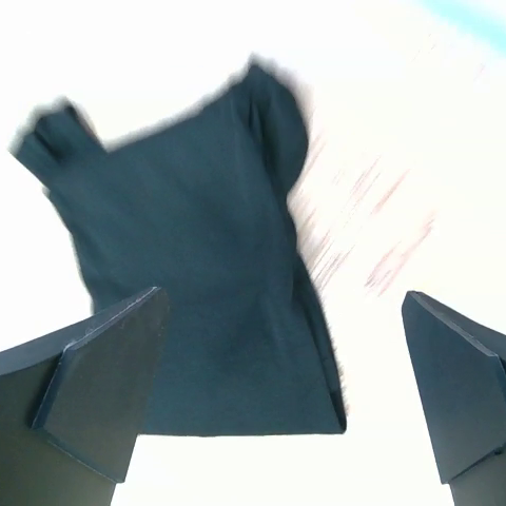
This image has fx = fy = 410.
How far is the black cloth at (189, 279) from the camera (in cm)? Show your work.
Physical size ~ 20.6 cm
Edges: (158, 132), (222, 434)
Size in the image = sqrt((222 - 158)**2 + (434 - 132)**2) = 309 px
Distance from the camera = focal length * physical size / size in the image = 410 * 20.6 / 309 = 27.3 cm
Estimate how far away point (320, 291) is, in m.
0.257
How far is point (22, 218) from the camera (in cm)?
35.2
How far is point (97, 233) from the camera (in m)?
0.282
